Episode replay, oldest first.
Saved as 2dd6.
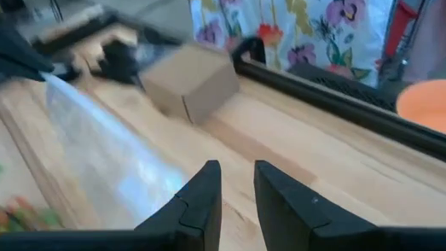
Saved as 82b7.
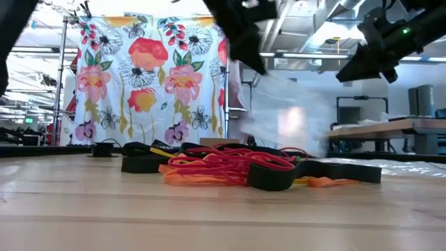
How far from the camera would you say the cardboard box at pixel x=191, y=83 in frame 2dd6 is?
It's about 39.0cm away.
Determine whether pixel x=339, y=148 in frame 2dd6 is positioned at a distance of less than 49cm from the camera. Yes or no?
Yes.
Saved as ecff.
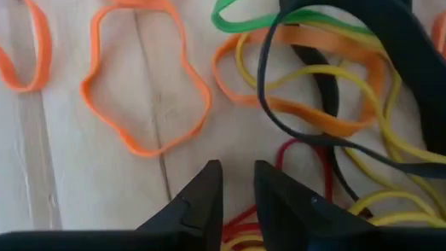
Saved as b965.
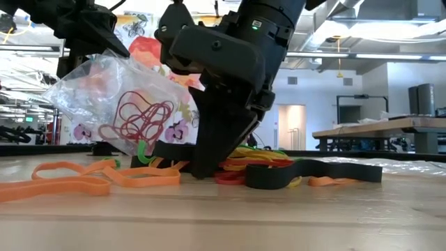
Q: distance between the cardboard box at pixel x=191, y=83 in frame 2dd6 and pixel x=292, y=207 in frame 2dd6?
About 33.5cm, straight-line.
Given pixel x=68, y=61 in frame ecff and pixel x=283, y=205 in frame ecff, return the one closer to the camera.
Pixel x=283, y=205 in frame ecff is closer.
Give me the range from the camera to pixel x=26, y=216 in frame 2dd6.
Roughly 33.1cm from the viewpoint.
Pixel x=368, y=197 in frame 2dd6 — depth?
That's 29.2cm.
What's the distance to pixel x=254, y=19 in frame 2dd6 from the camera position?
It's roughly 143.9cm from the lens.
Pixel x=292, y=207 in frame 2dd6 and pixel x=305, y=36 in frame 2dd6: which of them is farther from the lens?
That would be pixel x=305, y=36 in frame 2dd6.
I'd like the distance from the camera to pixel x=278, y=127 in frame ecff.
Estimated at 11.0cm.
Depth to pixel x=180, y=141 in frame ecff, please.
I'd estimate 10.8cm.
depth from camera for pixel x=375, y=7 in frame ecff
Somewhere near 9.1cm.
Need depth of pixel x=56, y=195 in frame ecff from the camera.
About 10.8cm from the camera.
